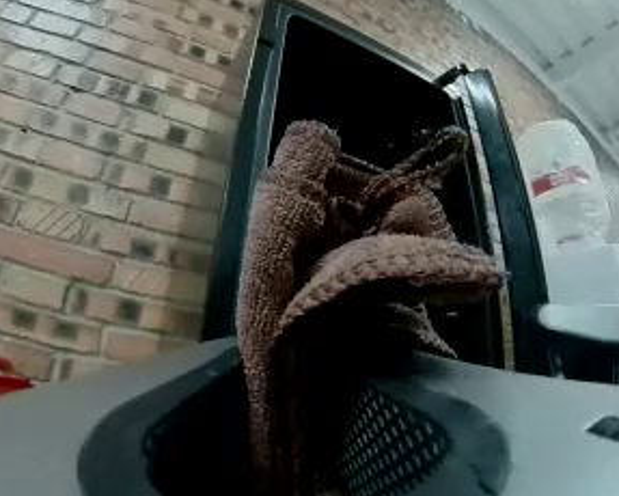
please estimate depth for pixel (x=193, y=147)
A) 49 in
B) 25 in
B) 25 in
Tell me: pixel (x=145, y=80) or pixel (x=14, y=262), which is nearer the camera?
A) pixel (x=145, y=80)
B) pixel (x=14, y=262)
B) pixel (x=14, y=262)
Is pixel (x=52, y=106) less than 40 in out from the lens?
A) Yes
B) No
A) Yes
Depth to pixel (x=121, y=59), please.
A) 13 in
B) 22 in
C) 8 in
B) 22 in
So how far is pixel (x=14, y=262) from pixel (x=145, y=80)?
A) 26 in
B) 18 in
B) 18 in
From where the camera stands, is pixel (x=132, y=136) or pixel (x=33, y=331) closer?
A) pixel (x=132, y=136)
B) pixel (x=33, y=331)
B) pixel (x=33, y=331)
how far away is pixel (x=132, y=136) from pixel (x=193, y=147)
5 in.
